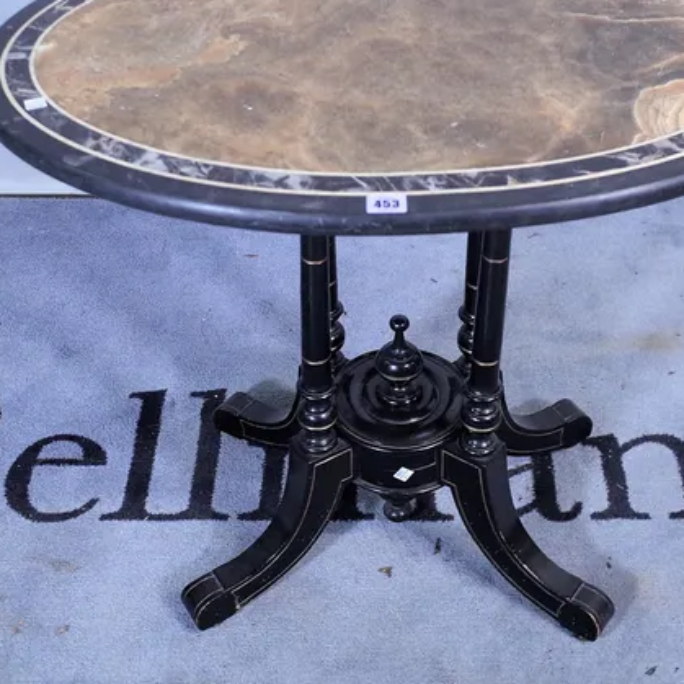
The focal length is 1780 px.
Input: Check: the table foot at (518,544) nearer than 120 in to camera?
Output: yes
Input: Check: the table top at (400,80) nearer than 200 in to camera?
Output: yes
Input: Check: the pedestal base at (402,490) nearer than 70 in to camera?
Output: no
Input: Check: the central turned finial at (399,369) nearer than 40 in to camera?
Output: no
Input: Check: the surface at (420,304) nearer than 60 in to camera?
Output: no
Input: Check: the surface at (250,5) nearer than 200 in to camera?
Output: yes
